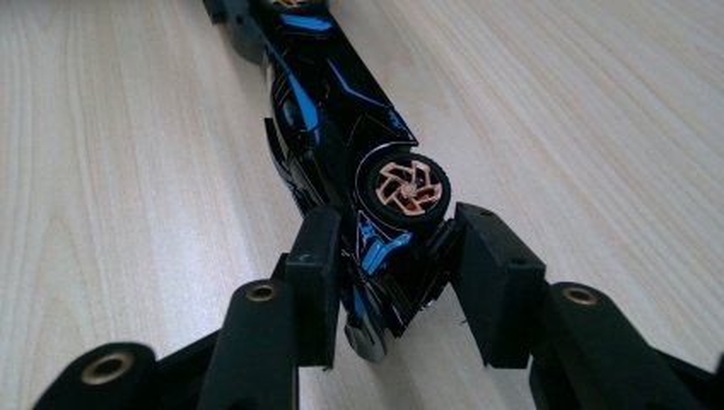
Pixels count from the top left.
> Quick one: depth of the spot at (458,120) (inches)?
7.4 inches
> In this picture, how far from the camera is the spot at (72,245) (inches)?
6.1 inches
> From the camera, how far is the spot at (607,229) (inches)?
6.3 inches
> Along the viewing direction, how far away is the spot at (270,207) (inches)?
6.5 inches
